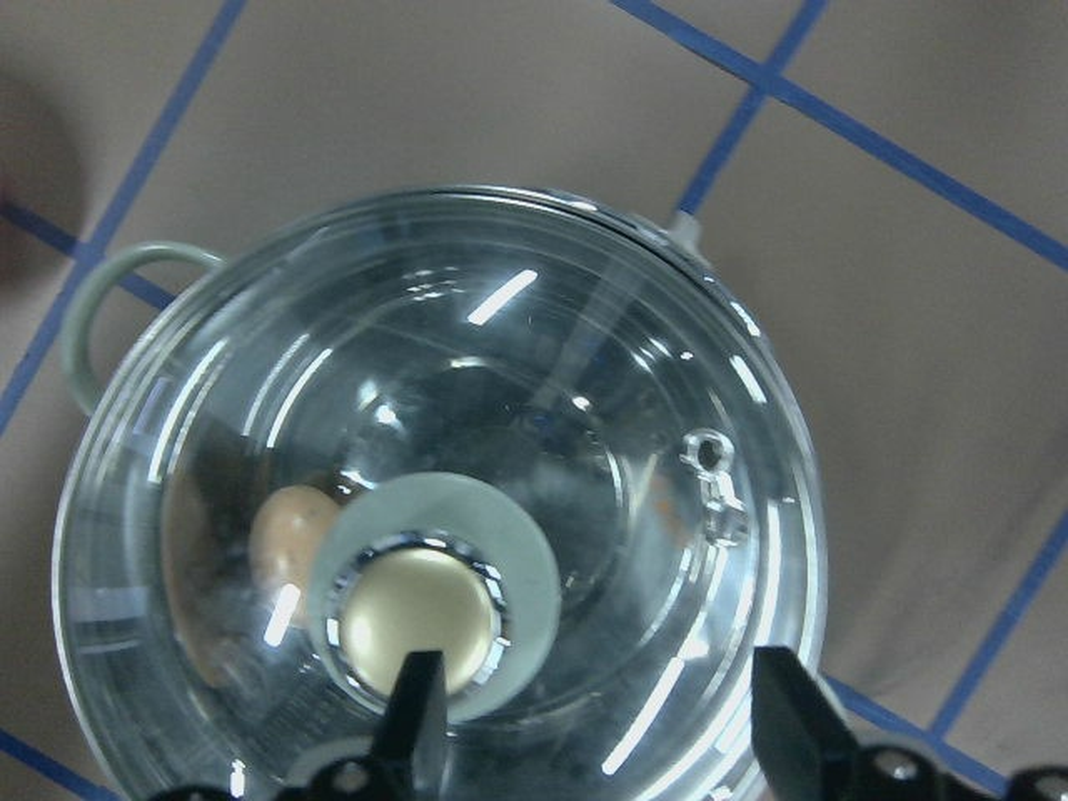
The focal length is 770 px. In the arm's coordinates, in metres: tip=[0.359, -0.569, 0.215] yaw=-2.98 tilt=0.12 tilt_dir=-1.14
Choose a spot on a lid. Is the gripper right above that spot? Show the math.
Lid: at (476, 424)
Where the gripper would land: (580, 549)
Offset right in the picture ≈ -0.043 m
Offset up in the picture ≈ 0.053 m
Picture right, in the arm's axes = (cos(yaw), sin(yaw)) = (cos(-2.98), sin(-2.98)) = (-0.987, -0.161)
Picture up, in the arm's axes = (-sin(yaw), cos(yaw)) = (0.161, -0.987)
Move = offset right · picture right + offset up · picture up = -0.043 · (-0.987, -0.161) + 0.053 · (0.161, -0.987) = (0.051, -0.045) m
New position = tip + move = (0.359, -0.569) + (0.051, -0.045) = (0.410, -0.614) m
Distance to move = √(0.051² + (-0.045)²) = 0.068 m
Lined up (within 0.02 m)? 0.068 ≥ 0.02, so no
